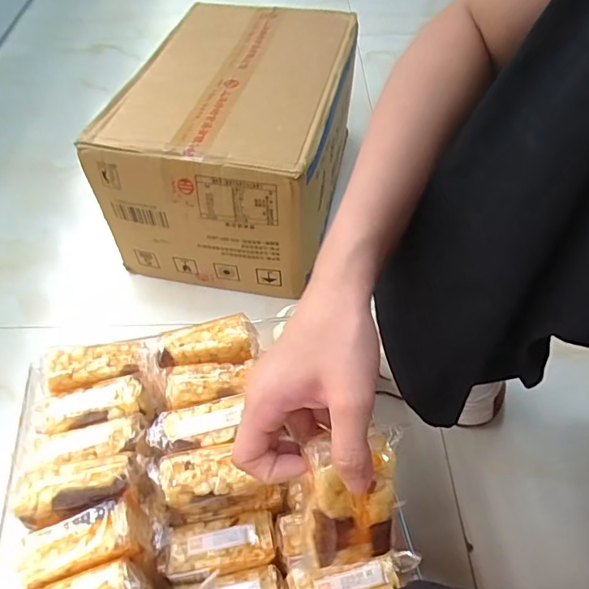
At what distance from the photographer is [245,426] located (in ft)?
0.859

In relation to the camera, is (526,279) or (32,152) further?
(32,152)

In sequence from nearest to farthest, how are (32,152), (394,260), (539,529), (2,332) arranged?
(394,260) → (539,529) → (2,332) → (32,152)

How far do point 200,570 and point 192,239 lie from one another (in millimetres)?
348

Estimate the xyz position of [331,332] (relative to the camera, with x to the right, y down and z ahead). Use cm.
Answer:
(1.9, 1.9, 25.0)

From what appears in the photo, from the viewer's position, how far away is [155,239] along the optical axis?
588 mm

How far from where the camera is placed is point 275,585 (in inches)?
13.94

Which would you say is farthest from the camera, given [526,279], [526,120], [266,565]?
[266,565]

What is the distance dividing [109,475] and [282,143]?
357 mm

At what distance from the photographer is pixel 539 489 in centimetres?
48.9

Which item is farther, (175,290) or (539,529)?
(175,290)

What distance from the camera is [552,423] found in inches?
20.85

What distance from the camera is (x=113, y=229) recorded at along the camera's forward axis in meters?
0.604

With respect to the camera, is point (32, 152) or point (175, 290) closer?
point (175, 290)

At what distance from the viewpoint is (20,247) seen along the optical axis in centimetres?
67.5

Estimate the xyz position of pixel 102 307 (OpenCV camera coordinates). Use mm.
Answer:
(-245, 17, 620)

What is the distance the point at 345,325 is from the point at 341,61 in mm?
488

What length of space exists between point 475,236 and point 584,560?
365 millimetres

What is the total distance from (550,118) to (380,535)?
23.7cm

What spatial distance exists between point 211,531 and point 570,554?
33.5cm

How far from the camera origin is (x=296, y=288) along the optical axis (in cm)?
61.9

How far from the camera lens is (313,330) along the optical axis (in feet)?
0.838

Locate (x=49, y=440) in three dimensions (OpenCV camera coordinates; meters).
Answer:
(-0.187, 0.111, 0.373)
